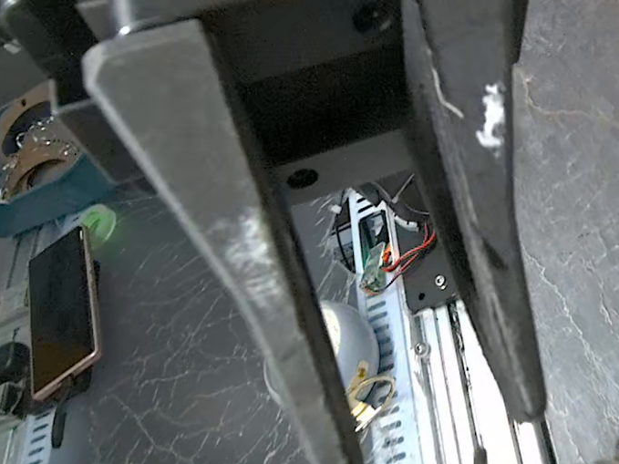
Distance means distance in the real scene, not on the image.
Point (62, 51) lies at a distance from point (89, 269) of about 62.9cm.
Point (113, 232) lies at a distance from point (264, 38) of about 68.7cm.
Point (28, 175) lies at a distance from point (592, 247) of about 69.4cm.
The distance between the lens and point (264, 38) is 12.4cm.
The camera depth at point (592, 247) is 45.0cm.
The depth of point (28, 175) is 87.3cm.
